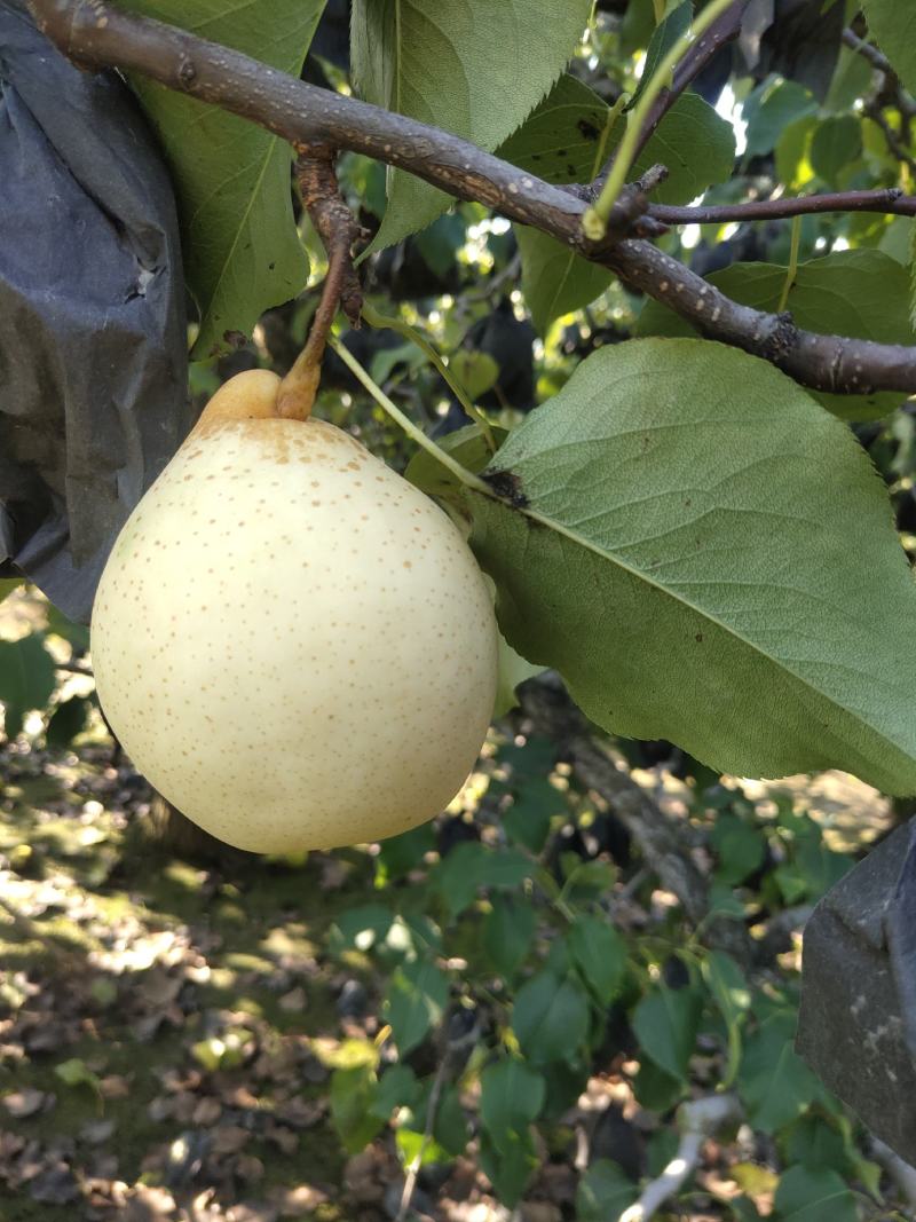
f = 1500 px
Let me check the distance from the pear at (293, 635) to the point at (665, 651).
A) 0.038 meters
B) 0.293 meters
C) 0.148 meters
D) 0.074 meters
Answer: D
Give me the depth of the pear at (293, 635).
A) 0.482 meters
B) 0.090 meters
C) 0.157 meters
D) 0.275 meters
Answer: D
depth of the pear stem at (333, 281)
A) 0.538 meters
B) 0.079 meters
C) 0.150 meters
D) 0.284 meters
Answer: D
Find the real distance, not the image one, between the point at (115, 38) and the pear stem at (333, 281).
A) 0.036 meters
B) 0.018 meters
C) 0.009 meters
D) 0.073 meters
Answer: D
